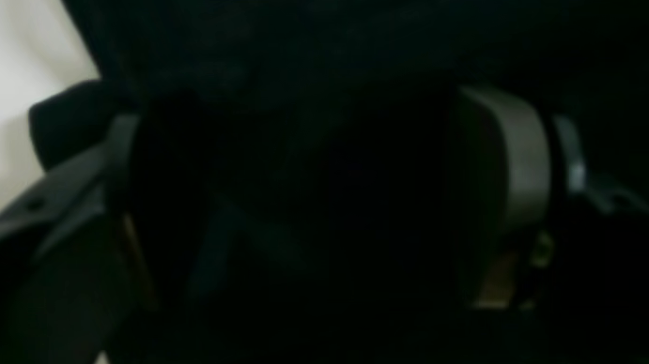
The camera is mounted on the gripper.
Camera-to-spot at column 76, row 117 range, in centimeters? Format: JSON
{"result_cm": 11.9}
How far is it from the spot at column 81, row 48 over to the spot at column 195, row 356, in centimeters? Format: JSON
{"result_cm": 7.8}
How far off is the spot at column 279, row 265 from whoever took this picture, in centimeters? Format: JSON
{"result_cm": 12.4}
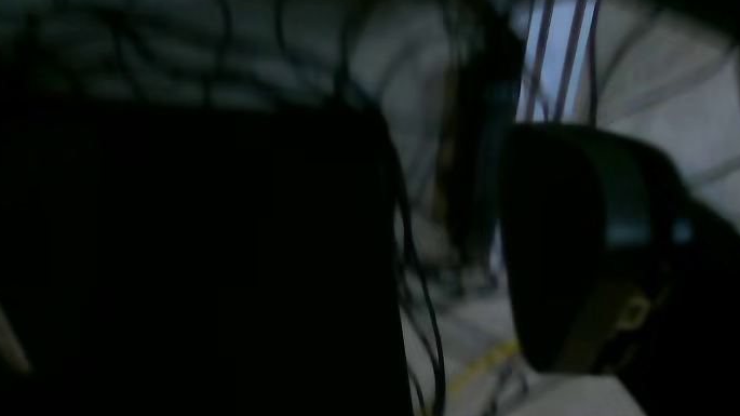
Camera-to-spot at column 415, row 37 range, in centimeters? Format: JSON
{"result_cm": 62.9}
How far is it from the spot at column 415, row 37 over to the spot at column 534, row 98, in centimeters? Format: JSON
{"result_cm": 14.1}
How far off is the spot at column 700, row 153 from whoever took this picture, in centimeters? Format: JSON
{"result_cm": 73.1}
